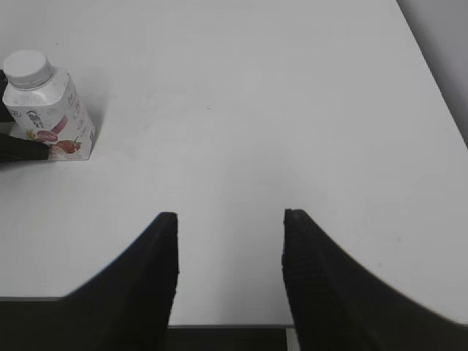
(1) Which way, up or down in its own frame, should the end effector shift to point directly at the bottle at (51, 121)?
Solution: down
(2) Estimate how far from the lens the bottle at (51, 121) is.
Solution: 36 cm
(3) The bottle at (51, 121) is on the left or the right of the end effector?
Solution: left
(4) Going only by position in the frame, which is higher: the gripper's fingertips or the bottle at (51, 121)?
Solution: the bottle at (51, 121)
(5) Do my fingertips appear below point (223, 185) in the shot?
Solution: yes
